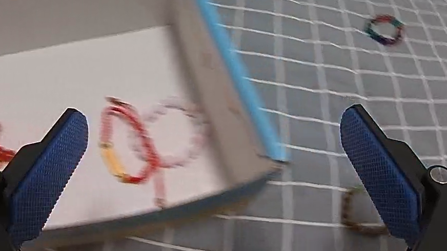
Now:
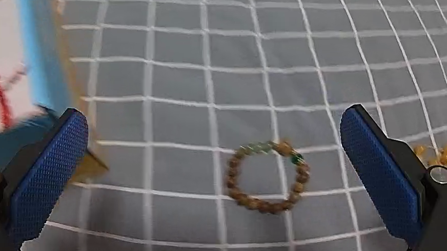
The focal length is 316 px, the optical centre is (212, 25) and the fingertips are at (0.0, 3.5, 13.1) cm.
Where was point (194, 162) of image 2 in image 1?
[320, 198]
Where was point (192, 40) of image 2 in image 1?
[315, 97]
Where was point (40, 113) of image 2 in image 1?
[272, 167]
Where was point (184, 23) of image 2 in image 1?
[307, 82]
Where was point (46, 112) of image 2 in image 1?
[278, 166]
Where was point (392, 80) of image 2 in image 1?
out of view
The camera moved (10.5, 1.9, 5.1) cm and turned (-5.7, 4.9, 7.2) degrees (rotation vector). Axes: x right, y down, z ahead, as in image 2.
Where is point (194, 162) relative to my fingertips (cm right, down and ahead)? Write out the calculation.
Match in image 1: (320, 198)
Lens distortion: too large to triangulate
Estimated depth ≈ 21.1 cm
Right of the camera ≈ -1.3 cm
Down from the camera ≈ 9.8 cm
Offset = (right, down, depth) - fingertips = (-1.3, 9.8, 21.1) - (0.0, 3.5, 13.1) = (-1.3, 6.3, 8.0) cm
Between the fingers? no
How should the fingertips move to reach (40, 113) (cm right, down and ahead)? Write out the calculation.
Match in image 1: (272, 167)
Lens distortion: too large to triangulate
Estimated depth ≈ 11.5 cm
Right of the camera ≈ -7.3 cm
Down from the camera ≈ 3.7 cm
Offset = (right, down, depth) - fingertips = (-7.3, 3.7, 11.5) - (0.0, 3.5, 13.1) = (-7.3, 0.2, -1.6) cm
Between the fingers? no
